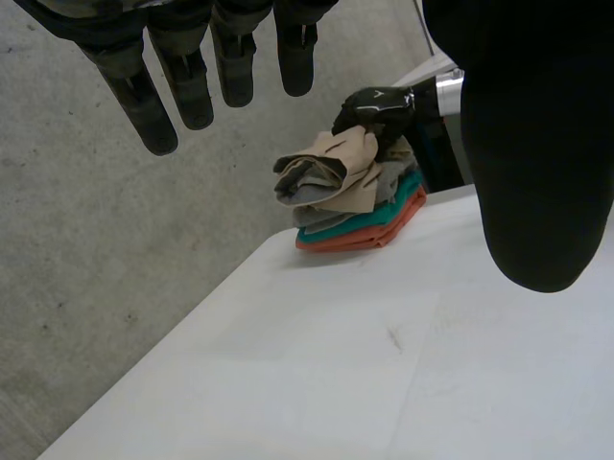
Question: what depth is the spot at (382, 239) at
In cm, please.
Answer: 64.5 centimetres.

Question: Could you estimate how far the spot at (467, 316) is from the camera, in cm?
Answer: 40.7 centimetres.

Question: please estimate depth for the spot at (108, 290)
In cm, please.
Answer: 68.3 centimetres.

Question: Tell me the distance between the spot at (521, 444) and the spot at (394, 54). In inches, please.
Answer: 81.4 inches.

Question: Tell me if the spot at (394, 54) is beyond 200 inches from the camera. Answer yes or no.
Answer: No.

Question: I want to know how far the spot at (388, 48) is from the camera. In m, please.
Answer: 1.930 metres.

